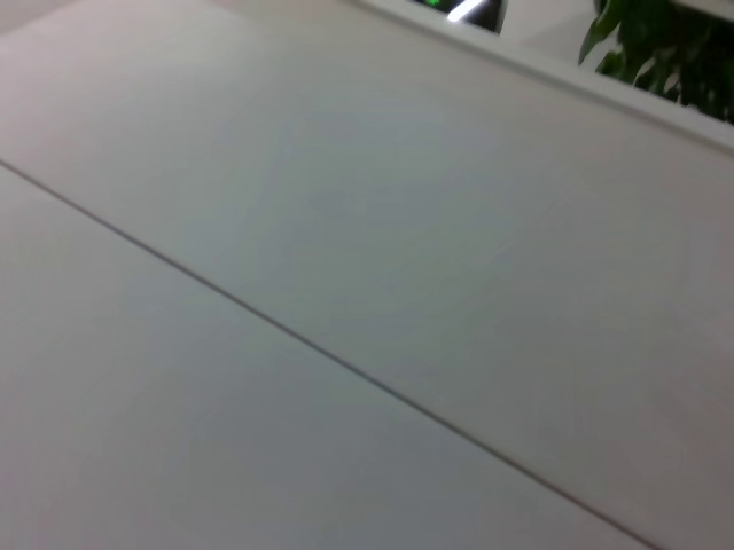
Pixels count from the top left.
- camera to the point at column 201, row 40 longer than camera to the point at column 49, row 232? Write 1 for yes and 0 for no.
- 1
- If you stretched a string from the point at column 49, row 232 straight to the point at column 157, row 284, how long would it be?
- It's about 4.4 inches.
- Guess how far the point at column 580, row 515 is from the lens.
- Maybe 17.9 inches.
